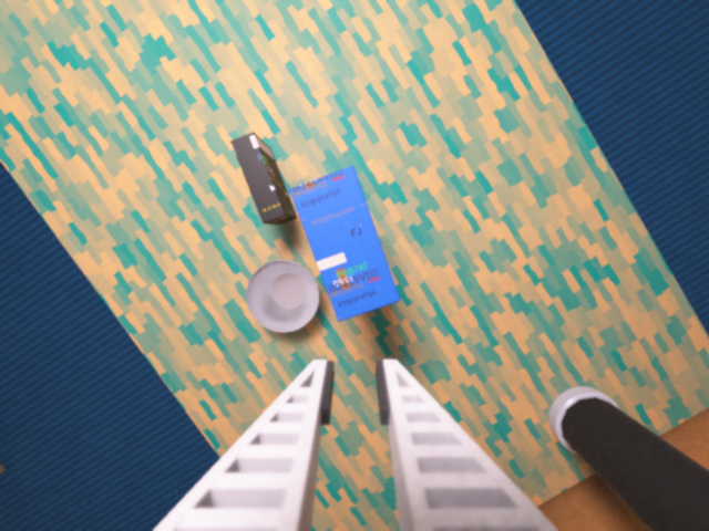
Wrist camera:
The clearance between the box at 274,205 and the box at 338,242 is 32 mm.
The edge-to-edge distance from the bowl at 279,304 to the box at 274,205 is 44 mm.
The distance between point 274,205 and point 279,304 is 147 mm.
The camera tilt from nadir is 6°.
